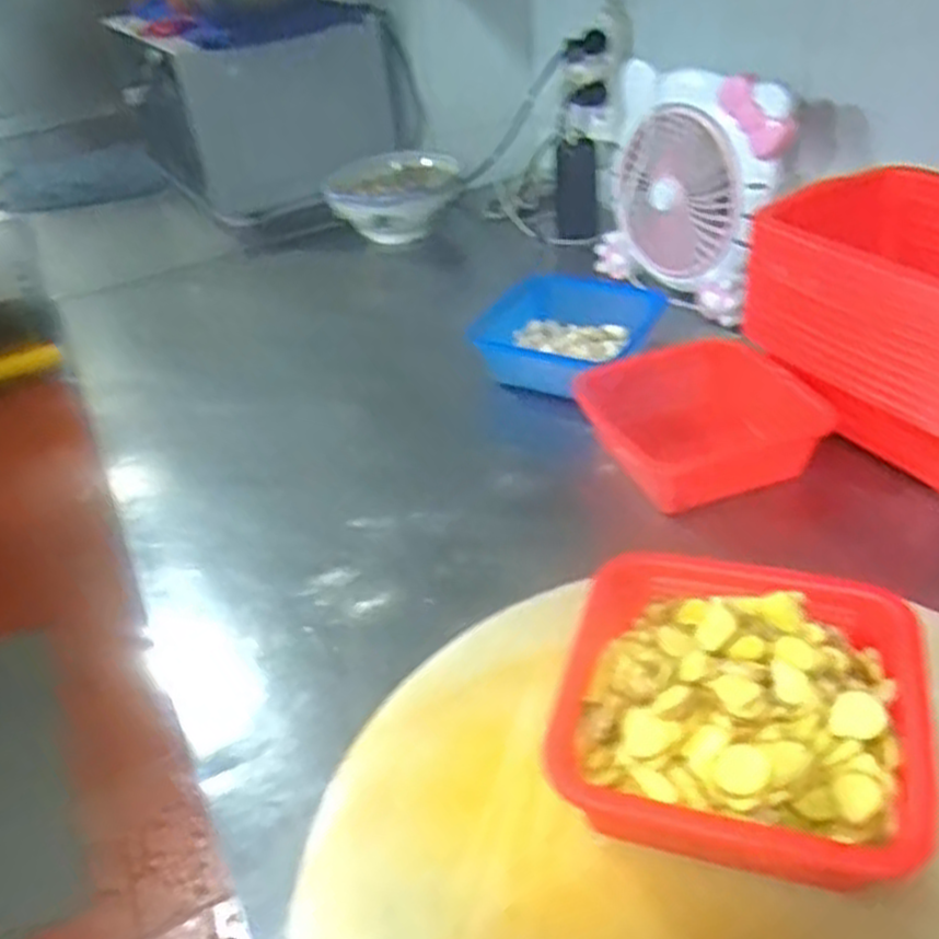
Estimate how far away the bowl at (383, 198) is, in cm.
135.0
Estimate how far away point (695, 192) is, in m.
0.95
